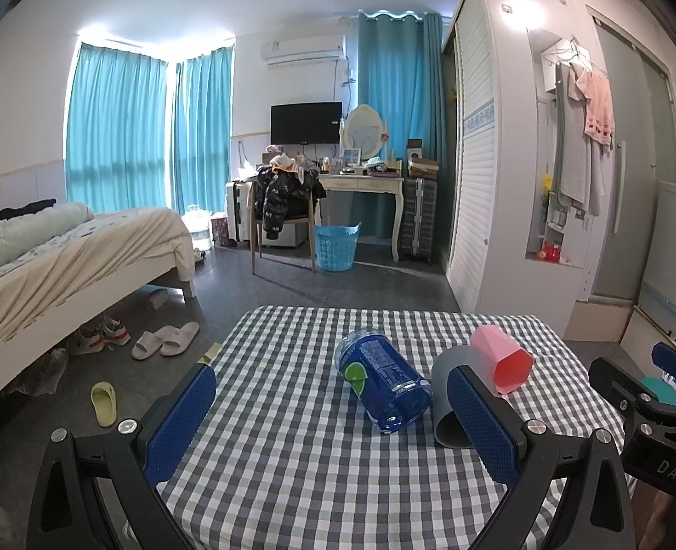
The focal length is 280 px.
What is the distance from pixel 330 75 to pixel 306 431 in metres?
3.060

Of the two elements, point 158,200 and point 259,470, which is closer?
point 259,470

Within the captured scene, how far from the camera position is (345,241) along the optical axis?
2.106 meters

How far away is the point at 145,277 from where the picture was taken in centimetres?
126.1

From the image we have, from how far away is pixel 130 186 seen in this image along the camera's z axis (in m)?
2.529

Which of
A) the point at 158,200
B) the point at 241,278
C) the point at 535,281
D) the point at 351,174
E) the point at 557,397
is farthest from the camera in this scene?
the point at 158,200

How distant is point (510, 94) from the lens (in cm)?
88.6

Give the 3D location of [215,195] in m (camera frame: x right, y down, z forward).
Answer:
(-1.512, -1.006, 3.198)

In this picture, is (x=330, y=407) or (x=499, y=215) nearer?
(x=330, y=407)

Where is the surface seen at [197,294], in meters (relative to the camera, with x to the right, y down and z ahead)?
(-0.948, 0.122, 1.743)

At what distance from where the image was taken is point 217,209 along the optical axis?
3.215 meters

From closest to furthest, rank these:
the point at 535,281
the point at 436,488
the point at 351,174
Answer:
1. the point at 436,488
2. the point at 535,281
3. the point at 351,174

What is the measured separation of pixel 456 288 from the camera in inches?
69.91

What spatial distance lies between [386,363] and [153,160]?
12.353ft

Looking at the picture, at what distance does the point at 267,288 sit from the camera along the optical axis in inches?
73.65

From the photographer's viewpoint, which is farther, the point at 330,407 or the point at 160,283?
the point at 160,283

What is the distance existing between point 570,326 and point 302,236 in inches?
94.12

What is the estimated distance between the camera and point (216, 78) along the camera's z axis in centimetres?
265.1

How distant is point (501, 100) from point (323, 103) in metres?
1.992

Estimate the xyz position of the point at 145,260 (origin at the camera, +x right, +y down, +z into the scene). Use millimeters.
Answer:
(-1018, -85, 1254)

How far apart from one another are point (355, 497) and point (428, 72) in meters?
3.036

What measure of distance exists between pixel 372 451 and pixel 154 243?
1.523 metres

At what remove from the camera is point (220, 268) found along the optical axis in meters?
2.194
